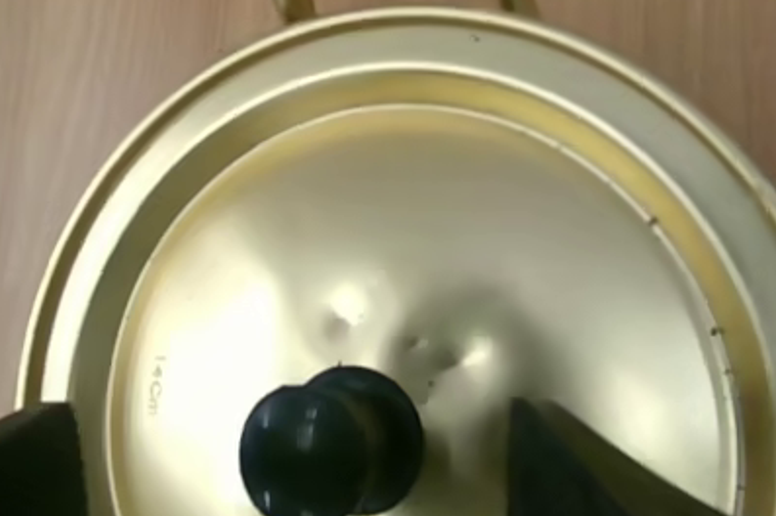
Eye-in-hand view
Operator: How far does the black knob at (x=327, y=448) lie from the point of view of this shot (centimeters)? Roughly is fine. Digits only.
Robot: 12
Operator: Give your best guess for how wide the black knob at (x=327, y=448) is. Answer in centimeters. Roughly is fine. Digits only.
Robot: 2
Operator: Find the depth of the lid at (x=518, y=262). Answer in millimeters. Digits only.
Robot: 147
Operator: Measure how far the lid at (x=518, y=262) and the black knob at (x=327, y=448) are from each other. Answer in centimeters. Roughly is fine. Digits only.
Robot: 5
